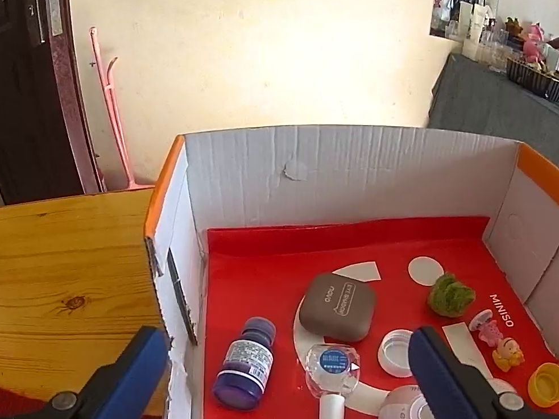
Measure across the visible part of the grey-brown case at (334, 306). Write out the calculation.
Actual size ≈ 4.9 cm
Opposite edges: (303, 298), (372, 316)
Size in the image = √((372 - 303)² + (316 - 298)²) = 71 px
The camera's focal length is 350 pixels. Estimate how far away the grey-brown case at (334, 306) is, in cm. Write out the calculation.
Distance = focal length · actual size / size in the image = 350 · 4.9 / 71 = 24.2 cm
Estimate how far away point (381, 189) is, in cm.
27.3
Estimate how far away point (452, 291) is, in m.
0.23
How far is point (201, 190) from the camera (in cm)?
25.0
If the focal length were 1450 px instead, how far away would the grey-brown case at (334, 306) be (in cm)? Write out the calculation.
Distance = focal length · actual size / size in the image = 1450 · 4.9 / 71 = 100.1 cm
